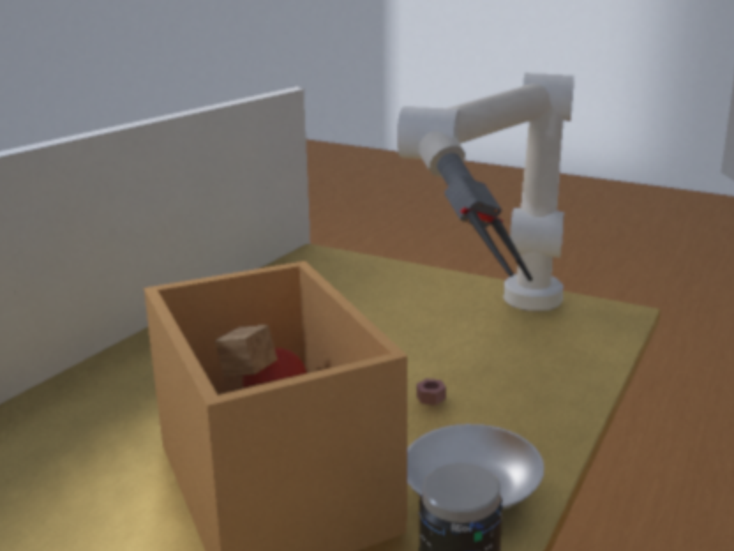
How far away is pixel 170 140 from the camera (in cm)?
137.1

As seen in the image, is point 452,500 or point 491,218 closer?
point 452,500

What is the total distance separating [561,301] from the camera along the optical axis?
4.759 feet

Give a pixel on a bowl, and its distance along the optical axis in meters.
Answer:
(482, 451), 1.011 meters

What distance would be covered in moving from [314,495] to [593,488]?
61.62 inches

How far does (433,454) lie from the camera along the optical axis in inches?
39.49

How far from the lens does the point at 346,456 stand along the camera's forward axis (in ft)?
2.71

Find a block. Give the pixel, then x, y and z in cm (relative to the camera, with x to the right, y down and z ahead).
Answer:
(246, 350), at (-13.5, 8.5, 94.1)

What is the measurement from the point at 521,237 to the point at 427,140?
0.28 metres

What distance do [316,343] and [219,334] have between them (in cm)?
12.1

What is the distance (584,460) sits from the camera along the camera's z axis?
1.00m

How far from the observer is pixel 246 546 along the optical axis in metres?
0.81

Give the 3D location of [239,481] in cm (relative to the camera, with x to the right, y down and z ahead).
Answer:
(-11.7, 19.4, 78.2)

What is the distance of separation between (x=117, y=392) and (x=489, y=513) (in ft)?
2.20

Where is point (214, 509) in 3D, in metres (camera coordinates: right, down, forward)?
(-0.142, 0.222, 0.795)

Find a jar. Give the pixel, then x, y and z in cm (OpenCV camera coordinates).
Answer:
(459, 543), at (8.6, 24.4, 72.7)

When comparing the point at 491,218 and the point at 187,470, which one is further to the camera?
the point at 491,218

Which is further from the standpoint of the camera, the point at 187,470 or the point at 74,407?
the point at 74,407

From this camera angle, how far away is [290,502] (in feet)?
2.68

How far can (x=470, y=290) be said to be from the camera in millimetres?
1522
